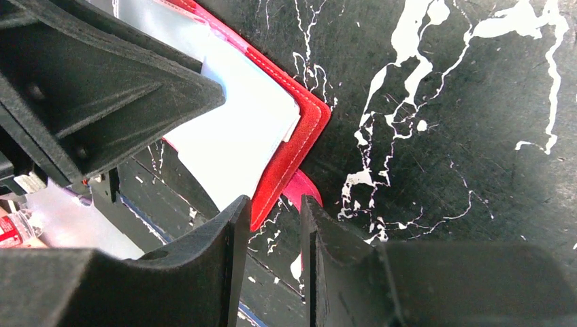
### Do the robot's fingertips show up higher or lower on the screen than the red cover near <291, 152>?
The robot's fingertips are lower in the image.

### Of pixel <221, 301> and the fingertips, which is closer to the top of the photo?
The fingertips are nearer the top of the photo than pixel <221, 301>.

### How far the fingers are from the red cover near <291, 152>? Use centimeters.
Distance is 3.2 centimeters.

